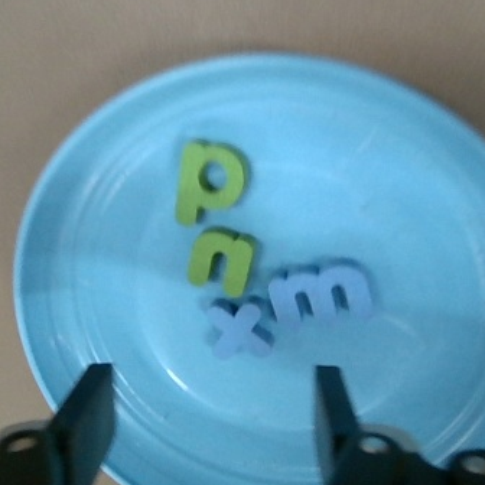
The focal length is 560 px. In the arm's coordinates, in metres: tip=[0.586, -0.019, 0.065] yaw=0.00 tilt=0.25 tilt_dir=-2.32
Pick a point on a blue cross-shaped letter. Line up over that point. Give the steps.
Blue cross-shaped letter: pixel (240, 332)
Spot straight below the gripper: (247, 317)
Offset right in the image ≈ -0.002 m
Offset up in the image ≈ -0.007 m
Image right, in the arm's axes = (cos(yaw), sin(yaw)) = (cos(0.00), sin(0.00)) = (1.000, 0.000)
Image up, in the arm's axes = (-sin(yaw), cos(yaw)) = (0.000, 1.000)
Move = offset right × image right + offset up × image up = -0.002 × (1.000, 0.000) + (-0.007) × (0.000, 1.000) = (-0.002, -0.007) m
Goal = tip + move = (0.586, -0.019) + (-0.002, -0.007) = (0.584, -0.026) m
Distance to move = √((-0.002)² + (-0.007)²) = 0.007 m
Lined up to begin with (within 0.02 m)? 0.007 < 0.02, so yes
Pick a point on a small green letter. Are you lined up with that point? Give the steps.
Small green letter: pixel (199, 194)
Spot straight below the gripper: (247, 317)
Offset right in the image ≈ -0.016 m
Offset up in the image ≈ 0.051 m
Image right, in the arm's axes = (cos(yaw), sin(yaw)) = (cos(0.00), sin(0.00)) = (1.000, 0.000)
Image up, in the arm's axes = (-sin(yaw), cos(yaw)) = (0.000, 1.000)
Move = offset right × image right + offset up × image up = -0.016 × (1.000, 0.000) + 0.051 × (0.000, 1.000) = (-0.016, 0.051) m
Goal = tip + move = (0.586, -0.019) + (-0.016, 0.051) = (0.570, 0.032) m
Distance to move = √((-0.016)² + 0.051²) = 0.053 m
Lined up (within 0.02 m)? 0.053 ≥ 0.02, so no
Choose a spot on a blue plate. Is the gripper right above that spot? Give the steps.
Blue plate: pixel (368, 176)
Spot straight below the gripper: (247, 317)
Offset right in the image ≈ 0.045 m
Offset up in the image ≈ 0.057 m
Image right, in the arm's axes = (cos(yaw), sin(yaw)) = (cos(0.00), sin(0.00)) = (1.000, 0.000)
Image up, in the arm's axes = (-sin(yaw), cos(yaw)) = (0.000, 1.000)
Move = offset right × image right + offset up × image up = 0.045 × (1.000, 0.000) + 0.057 × (0.000, 1.000) = (0.045, 0.057) m
Goal = tip + move = (0.586, -0.019) + (0.045, 0.057) = (0.631, 0.038) m
Distance to move = √(0.045² + 0.057²) = 0.073 m
Lined up (within 0.02 m)? 0.073 ≥ 0.02, so no
